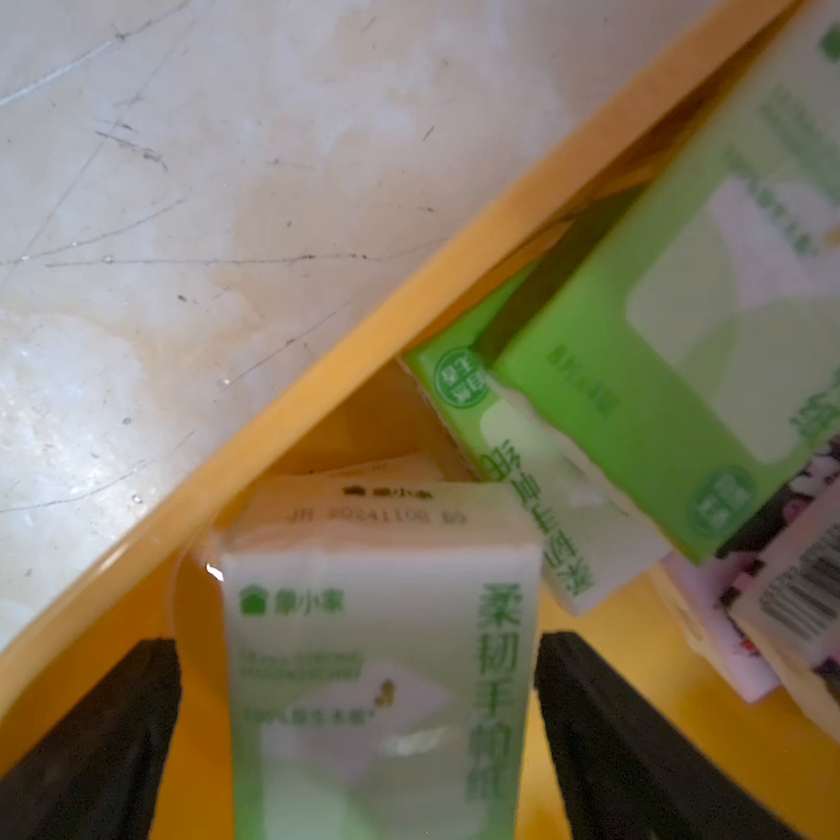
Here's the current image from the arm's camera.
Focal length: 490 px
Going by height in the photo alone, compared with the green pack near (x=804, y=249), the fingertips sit lower.
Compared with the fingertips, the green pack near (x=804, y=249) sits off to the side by 2.8 inches to the right.
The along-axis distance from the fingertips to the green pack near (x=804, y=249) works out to 0.7 inches.
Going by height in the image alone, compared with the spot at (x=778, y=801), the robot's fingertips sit higher.
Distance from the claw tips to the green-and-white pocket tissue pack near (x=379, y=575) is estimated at 1.2 inches.
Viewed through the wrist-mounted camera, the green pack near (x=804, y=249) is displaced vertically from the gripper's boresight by 2.9 inches up.
